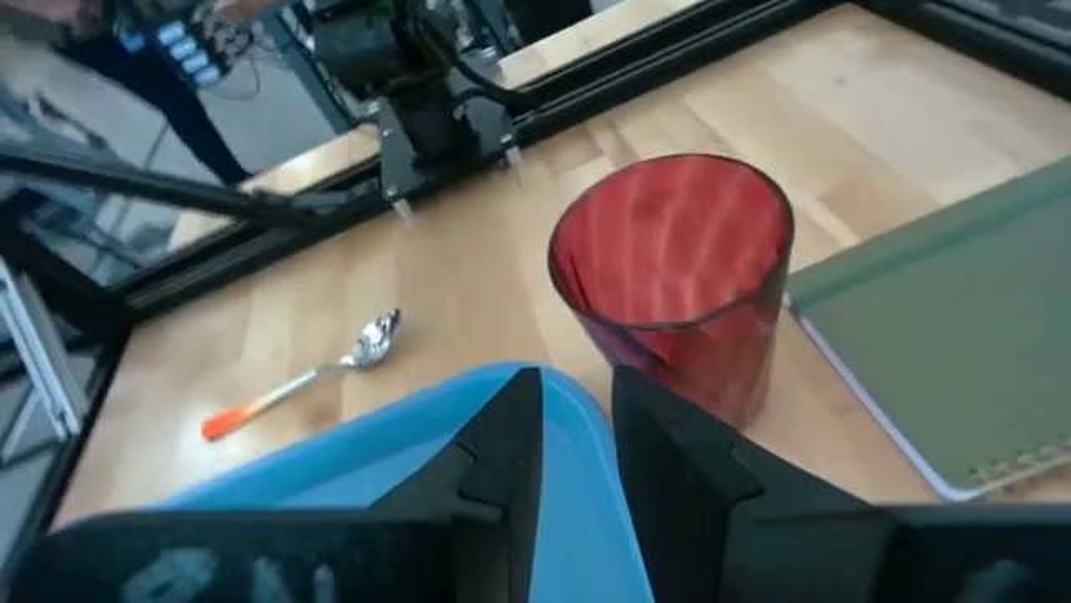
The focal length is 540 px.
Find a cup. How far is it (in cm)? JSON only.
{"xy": [671, 242], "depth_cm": 24.7}
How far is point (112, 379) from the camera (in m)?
0.486
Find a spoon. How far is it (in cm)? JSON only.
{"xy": [370, 350], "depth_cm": 36.3}
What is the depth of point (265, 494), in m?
0.328
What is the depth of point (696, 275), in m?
0.253
